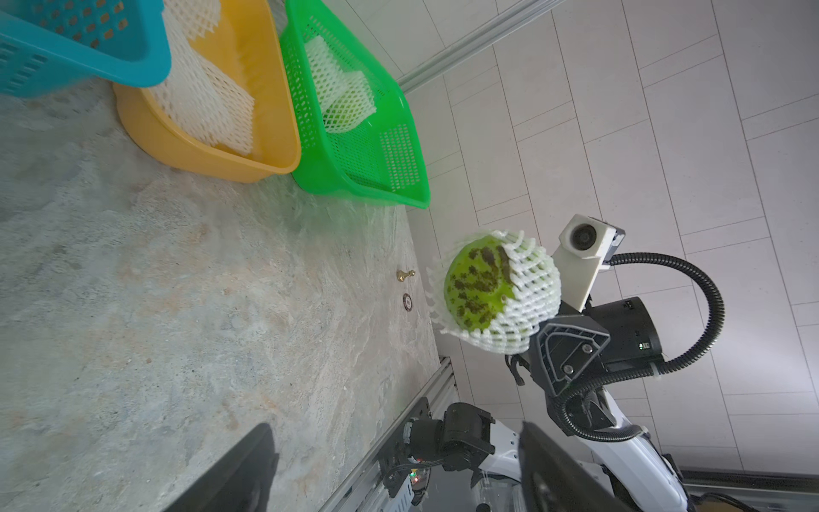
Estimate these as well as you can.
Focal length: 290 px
Determine the left-right offset of the custard apple located at 476,283 from the fingertips. I need it in mm. Answer: right by 54 mm
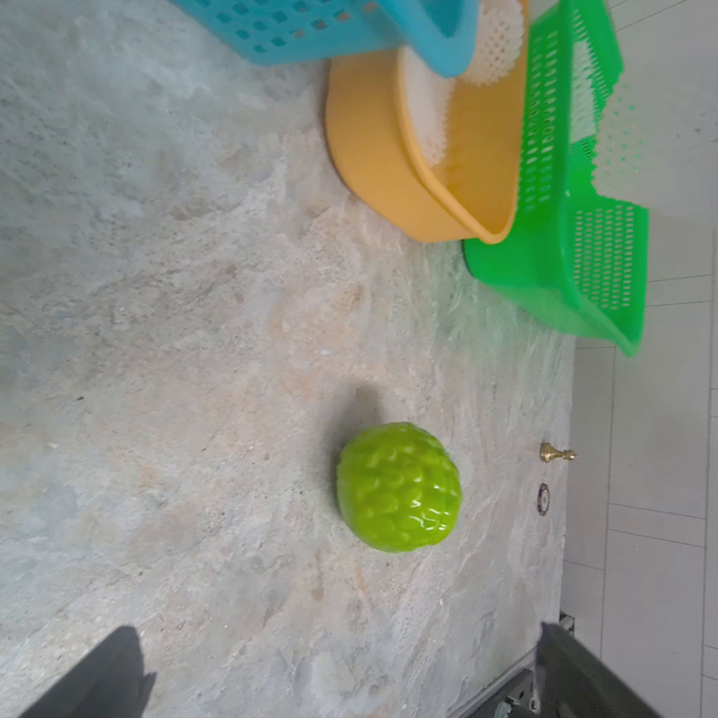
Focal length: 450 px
Determine the left-right offset of the loose custard apple from the fingertips. I need it in mm. Answer: right by 30 mm
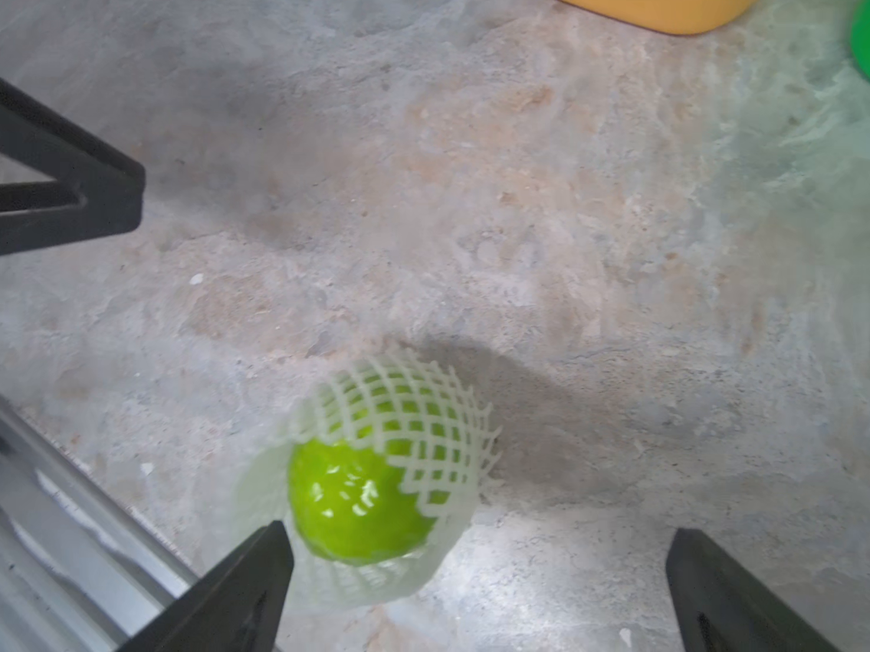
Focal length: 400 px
Determine the left-right offset of the custard apple from the fingertips. I need it in mm. Answer: left by 43 mm
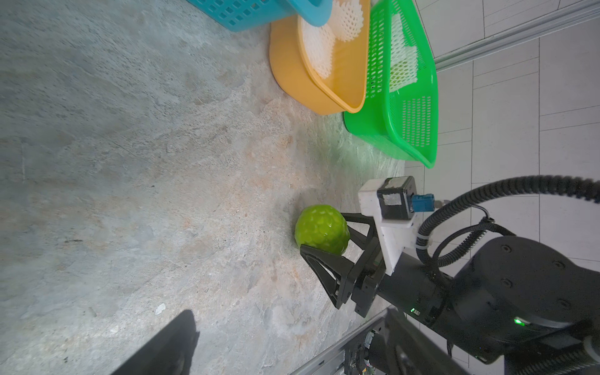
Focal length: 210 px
Determine the left-right offset of the bare apple from the fingertips. I need it in mm. Answer: right by 39 mm
